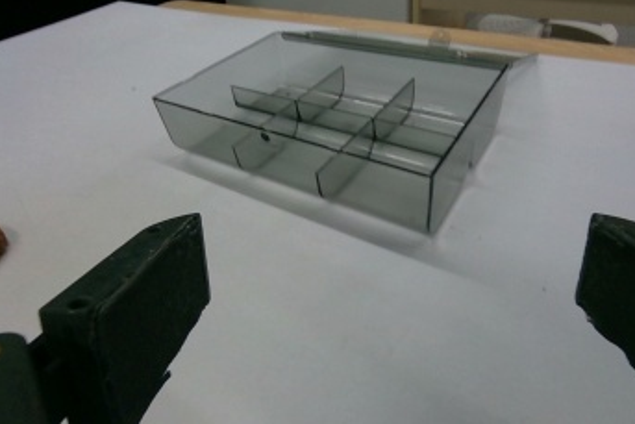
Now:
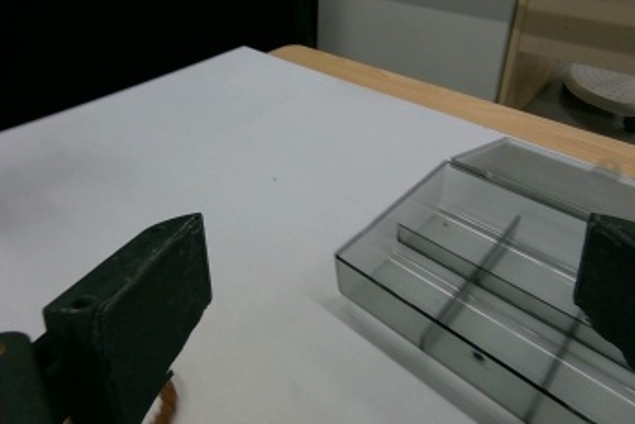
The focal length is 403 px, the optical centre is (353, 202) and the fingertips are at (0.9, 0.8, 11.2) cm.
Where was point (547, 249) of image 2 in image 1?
[372, 95]
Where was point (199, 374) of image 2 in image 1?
[34, 226]
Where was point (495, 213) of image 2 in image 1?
[322, 72]
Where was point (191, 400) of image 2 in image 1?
[23, 243]
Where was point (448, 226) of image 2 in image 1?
[291, 95]
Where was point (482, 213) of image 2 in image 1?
[317, 78]
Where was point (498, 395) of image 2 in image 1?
[312, 183]
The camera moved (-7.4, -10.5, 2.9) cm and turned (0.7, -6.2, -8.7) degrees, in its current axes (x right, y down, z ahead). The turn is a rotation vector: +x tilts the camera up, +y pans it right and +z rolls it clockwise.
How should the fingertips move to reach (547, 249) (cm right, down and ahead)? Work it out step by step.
Same point in image 1: (372, 95)
Lens distortion: small
Without the rotation = (372, 95) rotated by (-0.7, 6.2, 8.7) degrees = (432, 106)
Disparity in y = 106 − 249 = -143 px
Pixels from centre = 106 − 202 = -96 px
Depth = (focal length × move down − pixels from centre × move ahead) ÷ disparity = (403 × (-10.5) − (-96) × 2.9) ÷ (-143) = (-4231.5 − (-278.4)) ÷ (-143) = -3953.1 ÷ (-143) = 27.6 cm
Right of the camera = (x − centre x) × depth ÷ focal length = (547 − 353) × 27.6 ÷ 403 = 13.3 cm
Down from the camera = (y − centre y) × depth ÷ focal length = (249 − 202) × 27.6 ÷ 403 = 3.2 cm
Offset = (right, down, depth) − fingertips = (13.3, 3.2, 27.6) − (0.9, 0.8, 11.2) = (12.4, 2.4, 16.4) cm
Between the fingers? no
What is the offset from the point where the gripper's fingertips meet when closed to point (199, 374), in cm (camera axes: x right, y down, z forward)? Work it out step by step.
Same point in image 1: (34, 226)
Lens distortion: small
Without the rotation = (34, 226) rotated by (-0.7, 6.2, 8.7) degrees = (99, 187)
Disparity in y = 187 − 374 = -187 px
Pixels from centre = 187 − 202 = -15 px
Depth = (focal length × move down − pixels from centre × move ahead) ÷ disparity = (403 × (-10.5) − (-15) × 2.9) ÷ (-187) = (-4231.5 − (-43.5)) ÷ (-187) = -4188 ÷ (-187) = 22.4 cm
Right of the camera = (x − centre x) × depth ÷ focal length = (199 − 353) × 22.4 ÷ 403 = -8.6 cm
Down from the camera = (y − centre y) × depth ÷ focal length = (374 − 202) × 22.4 ÷ 403 = 9.6 cm
Offset = (right, down, depth) − fingertips = (-8.6, 9.6, 22.4) − (0.9, 0.8, 11.2) = (-9.5, 8.8, 11.2) cm
Between the fingers? no
